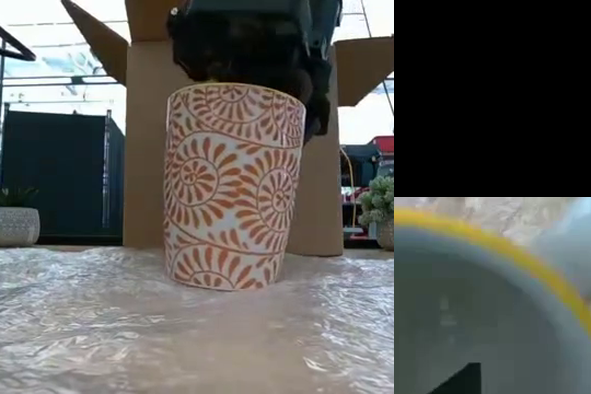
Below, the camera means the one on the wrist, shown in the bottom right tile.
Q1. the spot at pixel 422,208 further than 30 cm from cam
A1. no

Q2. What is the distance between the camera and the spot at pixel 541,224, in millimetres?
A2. 170 mm

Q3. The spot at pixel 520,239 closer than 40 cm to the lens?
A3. yes

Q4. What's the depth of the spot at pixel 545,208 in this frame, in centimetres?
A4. 17.0 cm

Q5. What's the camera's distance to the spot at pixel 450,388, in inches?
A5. 3.2 in

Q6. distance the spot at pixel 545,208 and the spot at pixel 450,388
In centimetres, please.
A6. 11.7 cm

